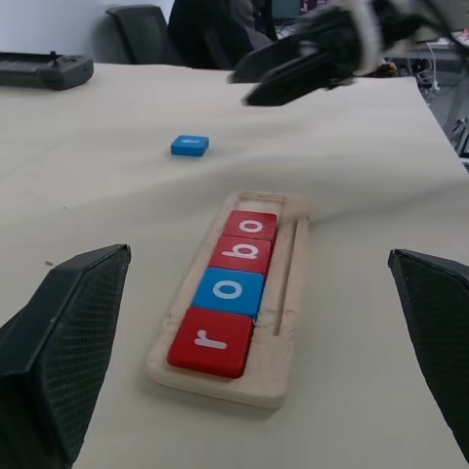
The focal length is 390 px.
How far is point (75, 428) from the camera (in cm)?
6.9
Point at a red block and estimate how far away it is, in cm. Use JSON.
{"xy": [212, 339], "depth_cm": 17.0}
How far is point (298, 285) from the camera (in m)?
0.21
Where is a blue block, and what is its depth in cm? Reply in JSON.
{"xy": [228, 290], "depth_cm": 19.7}
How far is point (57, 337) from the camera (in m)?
0.06
